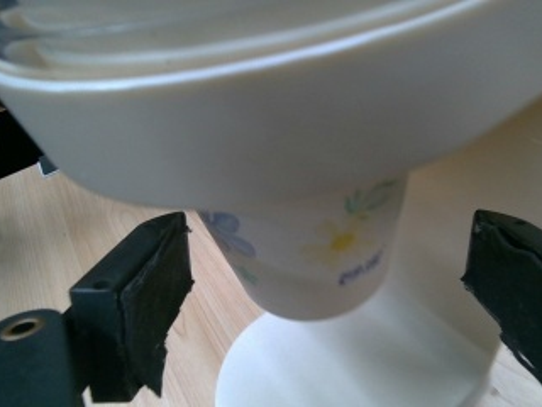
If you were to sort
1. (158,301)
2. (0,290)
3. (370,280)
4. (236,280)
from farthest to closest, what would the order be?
(0,290), (236,280), (370,280), (158,301)

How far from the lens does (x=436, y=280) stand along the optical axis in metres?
0.156

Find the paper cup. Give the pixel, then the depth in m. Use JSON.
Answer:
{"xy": [310, 246], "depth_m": 0.083}

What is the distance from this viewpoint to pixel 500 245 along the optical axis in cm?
7.6

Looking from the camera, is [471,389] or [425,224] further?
[471,389]

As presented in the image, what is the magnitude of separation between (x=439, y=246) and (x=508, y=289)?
0.238 ft

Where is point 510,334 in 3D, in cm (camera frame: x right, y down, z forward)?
(5.0, 2.7, 7.3)

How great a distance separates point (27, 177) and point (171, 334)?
29.5cm

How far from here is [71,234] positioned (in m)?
0.328

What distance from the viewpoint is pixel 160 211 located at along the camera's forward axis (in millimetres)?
326

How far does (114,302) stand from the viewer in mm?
64

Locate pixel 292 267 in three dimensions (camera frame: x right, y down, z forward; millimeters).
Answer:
(5, 15, 89)

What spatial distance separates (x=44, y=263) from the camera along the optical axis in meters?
0.307

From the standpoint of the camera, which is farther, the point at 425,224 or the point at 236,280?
the point at 236,280

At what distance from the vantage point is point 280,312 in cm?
11.2

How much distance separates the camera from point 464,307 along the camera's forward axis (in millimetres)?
154

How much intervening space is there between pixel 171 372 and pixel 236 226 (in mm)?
169

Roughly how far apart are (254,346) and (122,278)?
0.498ft
